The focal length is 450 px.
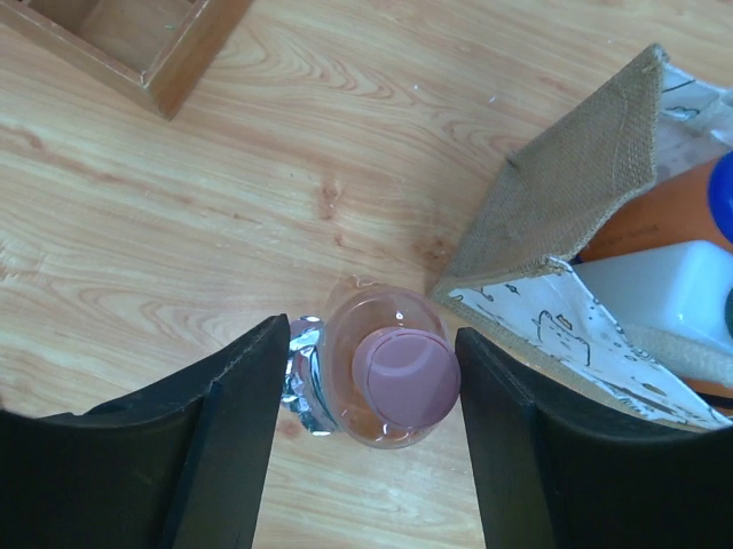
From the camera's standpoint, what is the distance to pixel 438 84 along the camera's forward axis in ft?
1.180

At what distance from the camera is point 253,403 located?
0.108m

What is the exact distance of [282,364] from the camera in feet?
0.463

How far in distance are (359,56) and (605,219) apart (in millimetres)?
246

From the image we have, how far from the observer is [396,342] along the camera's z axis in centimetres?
12.7

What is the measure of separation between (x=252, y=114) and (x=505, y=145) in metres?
0.201

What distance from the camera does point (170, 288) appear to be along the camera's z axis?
1.038 ft

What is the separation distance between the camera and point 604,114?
0.243 metres

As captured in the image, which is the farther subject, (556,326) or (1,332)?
(1,332)

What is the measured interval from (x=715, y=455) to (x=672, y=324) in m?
0.181

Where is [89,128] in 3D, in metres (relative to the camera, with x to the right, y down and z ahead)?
(-0.204, -0.108, 0.318)

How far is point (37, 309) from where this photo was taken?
303 mm

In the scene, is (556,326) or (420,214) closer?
(556,326)

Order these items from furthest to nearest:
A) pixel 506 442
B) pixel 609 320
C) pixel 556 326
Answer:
pixel 556 326 → pixel 609 320 → pixel 506 442

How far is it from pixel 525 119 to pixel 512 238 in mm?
145

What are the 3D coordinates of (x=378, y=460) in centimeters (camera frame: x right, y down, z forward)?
(0.4, 13.3, 32.6)

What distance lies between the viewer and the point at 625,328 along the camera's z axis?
0.210m
